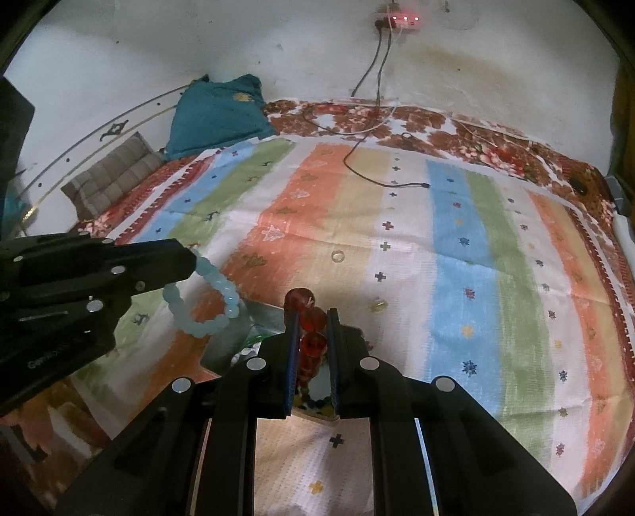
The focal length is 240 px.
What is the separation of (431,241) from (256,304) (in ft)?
0.983

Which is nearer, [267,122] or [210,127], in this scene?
[210,127]

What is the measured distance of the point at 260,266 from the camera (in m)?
0.363

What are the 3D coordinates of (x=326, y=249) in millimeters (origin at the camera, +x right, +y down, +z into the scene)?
(15, -17, 386)

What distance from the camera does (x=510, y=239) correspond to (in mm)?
375

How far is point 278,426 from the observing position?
8.30 inches

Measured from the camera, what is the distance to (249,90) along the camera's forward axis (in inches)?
35.46

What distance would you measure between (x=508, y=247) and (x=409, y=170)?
0.999 feet

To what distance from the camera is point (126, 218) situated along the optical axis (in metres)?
0.492

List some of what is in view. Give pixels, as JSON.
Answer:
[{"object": "ring", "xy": [337, 256]}, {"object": "red bead bracelet", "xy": [312, 322]}]

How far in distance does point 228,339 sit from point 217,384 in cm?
19.3

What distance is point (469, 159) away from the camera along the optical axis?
0.610 metres

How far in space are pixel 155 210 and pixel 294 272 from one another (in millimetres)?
423

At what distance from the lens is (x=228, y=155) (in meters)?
0.650

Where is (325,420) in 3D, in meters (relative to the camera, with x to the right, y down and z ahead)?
(0.007, 0.132, 0.170)

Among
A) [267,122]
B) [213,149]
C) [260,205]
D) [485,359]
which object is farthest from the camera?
[267,122]

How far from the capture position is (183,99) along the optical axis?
824mm

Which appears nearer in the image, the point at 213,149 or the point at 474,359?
the point at 474,359
